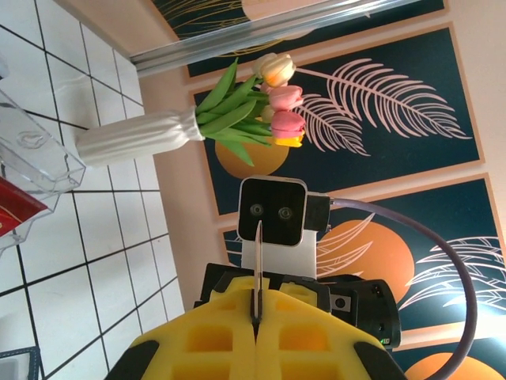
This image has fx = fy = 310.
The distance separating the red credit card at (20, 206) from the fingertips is 26.0 cm.
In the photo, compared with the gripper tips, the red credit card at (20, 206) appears higher.
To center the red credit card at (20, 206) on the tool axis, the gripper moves 19.8 cm to the left and 5.5 cm down.
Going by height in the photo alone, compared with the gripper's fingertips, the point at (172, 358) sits lower.
